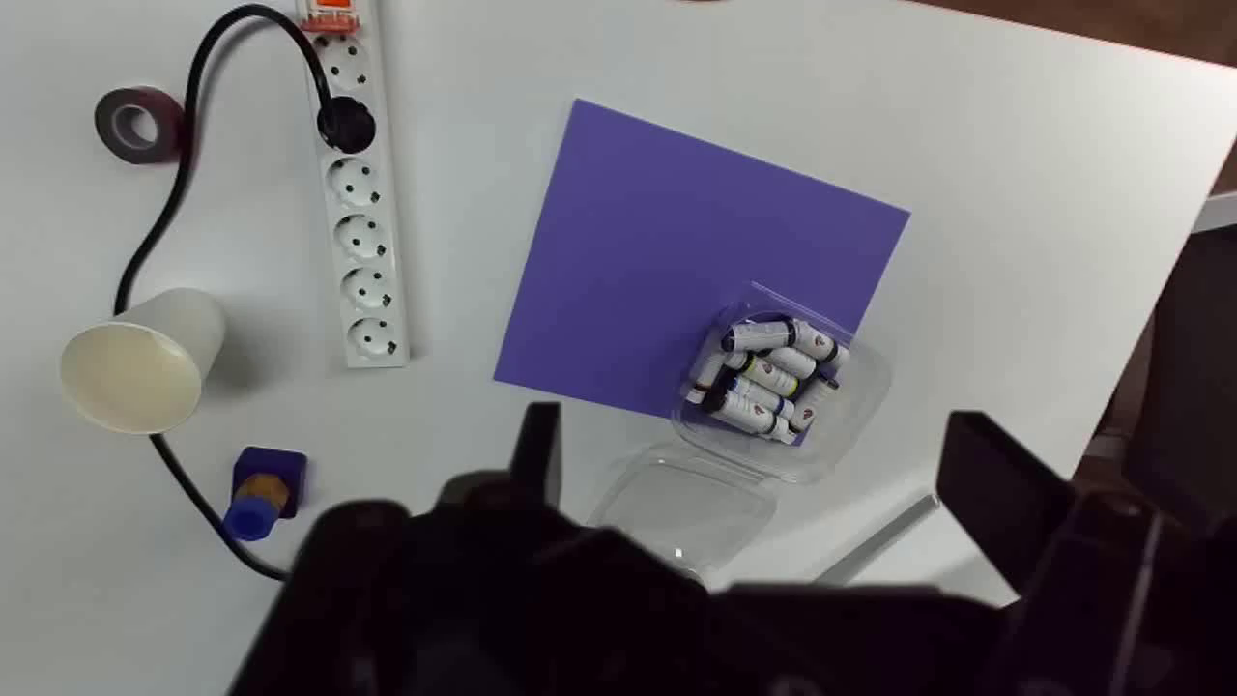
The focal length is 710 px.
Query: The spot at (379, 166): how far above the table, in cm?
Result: 2.5
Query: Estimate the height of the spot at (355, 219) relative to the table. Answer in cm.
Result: 2.3
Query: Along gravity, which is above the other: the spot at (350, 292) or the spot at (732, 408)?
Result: spot at (732, 408)
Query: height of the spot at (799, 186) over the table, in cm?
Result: 0.0
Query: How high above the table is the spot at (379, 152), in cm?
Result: 2.4
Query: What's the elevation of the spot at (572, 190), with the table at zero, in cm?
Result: 0.0
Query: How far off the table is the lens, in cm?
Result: 58.8
